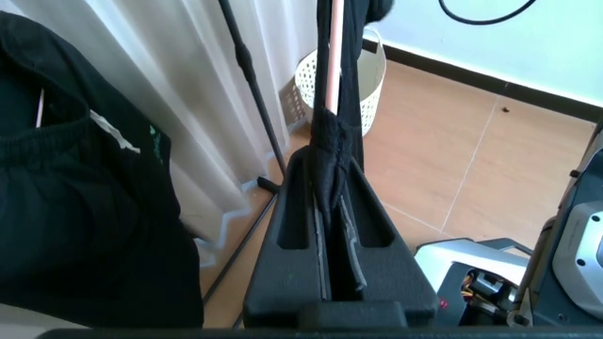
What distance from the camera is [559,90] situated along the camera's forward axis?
1.403 m

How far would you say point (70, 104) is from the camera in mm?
414

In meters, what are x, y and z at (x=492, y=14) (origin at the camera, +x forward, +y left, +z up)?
(1.312, -0.842, 0.680)

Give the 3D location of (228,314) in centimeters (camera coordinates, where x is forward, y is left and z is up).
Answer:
(124.2, 28.5, -58.4)

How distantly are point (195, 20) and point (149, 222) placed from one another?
0.522 metres

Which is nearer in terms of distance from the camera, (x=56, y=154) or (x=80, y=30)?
(x=56, y=154)

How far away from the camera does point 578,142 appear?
1380 mm

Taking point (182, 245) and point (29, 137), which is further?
point (182, 245)

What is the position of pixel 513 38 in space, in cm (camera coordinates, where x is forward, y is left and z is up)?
(133.7, -95.4, 58.8)

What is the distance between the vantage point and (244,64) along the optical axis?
2.326 feet

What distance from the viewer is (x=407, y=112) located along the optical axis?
160.9cm

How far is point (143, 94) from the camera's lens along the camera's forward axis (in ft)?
2.424

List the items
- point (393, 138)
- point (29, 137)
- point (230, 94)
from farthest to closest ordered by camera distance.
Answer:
point (393, 138) > point (230, 94) > point (29, 137)

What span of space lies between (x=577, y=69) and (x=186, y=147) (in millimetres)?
1624

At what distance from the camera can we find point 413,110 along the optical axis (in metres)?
1.610

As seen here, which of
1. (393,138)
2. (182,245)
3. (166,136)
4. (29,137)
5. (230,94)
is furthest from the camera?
(393,138)

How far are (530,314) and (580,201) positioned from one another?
0.555 ft

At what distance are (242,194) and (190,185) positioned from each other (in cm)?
32.2

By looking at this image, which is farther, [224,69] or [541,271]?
[224,69]

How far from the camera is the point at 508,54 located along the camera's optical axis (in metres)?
1.402

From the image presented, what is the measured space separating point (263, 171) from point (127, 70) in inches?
33.63

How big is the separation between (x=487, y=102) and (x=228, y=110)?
4.346 feet

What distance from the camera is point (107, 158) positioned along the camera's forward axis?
516 millimetres
